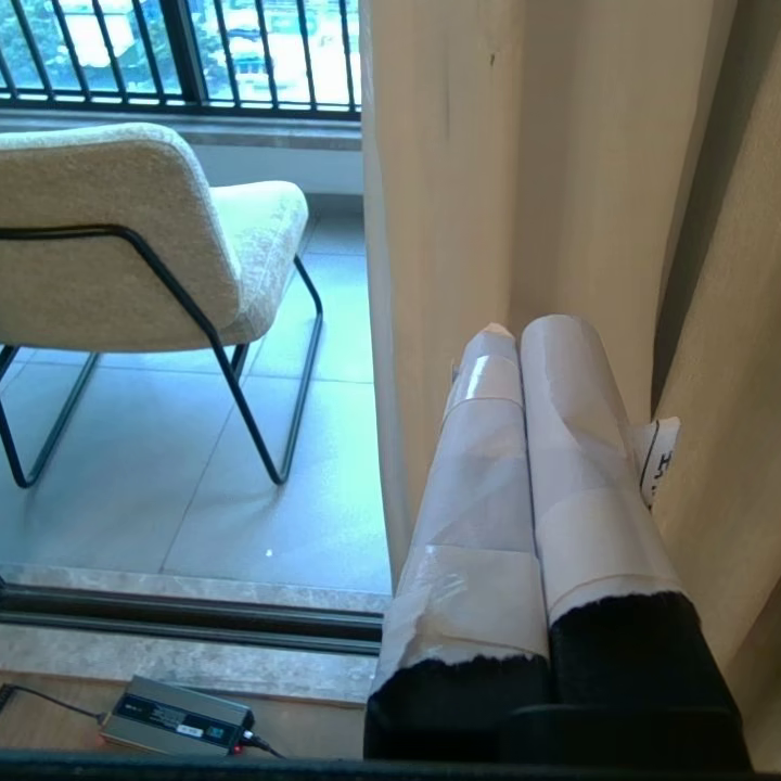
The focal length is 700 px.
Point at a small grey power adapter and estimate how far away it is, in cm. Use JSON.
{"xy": [177, 719], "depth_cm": 112.0}
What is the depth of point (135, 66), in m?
2.250
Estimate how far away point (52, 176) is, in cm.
101.7
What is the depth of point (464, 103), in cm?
33.1
